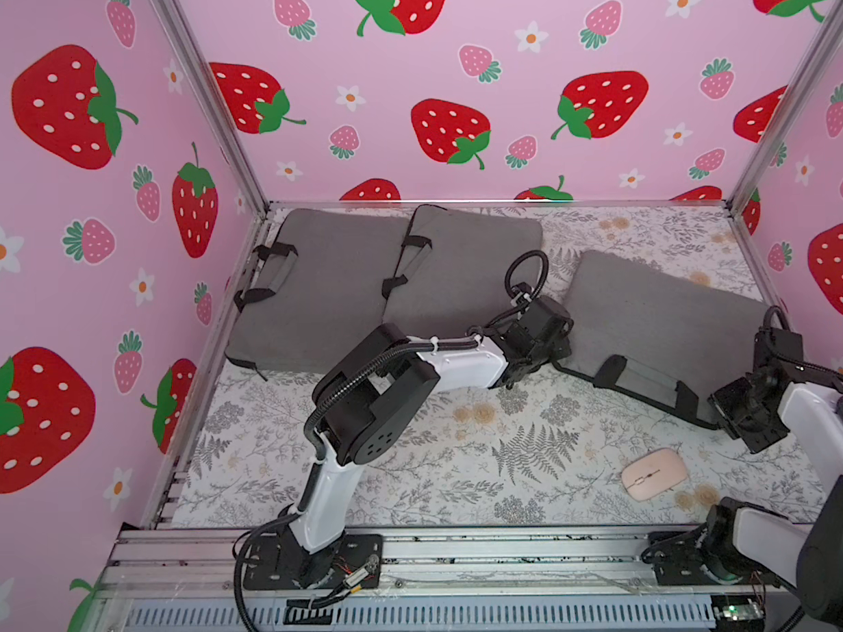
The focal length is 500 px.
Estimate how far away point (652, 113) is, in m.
1.089
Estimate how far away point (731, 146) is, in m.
1.148
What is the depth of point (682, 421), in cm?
88.4
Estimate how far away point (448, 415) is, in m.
0.901
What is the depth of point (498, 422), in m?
0.897
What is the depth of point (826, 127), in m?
0.962
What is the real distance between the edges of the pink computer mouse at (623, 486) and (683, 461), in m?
0.117
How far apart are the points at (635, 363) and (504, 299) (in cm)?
27.6
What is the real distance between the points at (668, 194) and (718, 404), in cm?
61.5
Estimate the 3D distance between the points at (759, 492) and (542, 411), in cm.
37.2
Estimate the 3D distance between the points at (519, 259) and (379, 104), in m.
0.492
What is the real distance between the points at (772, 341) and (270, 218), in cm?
107.9
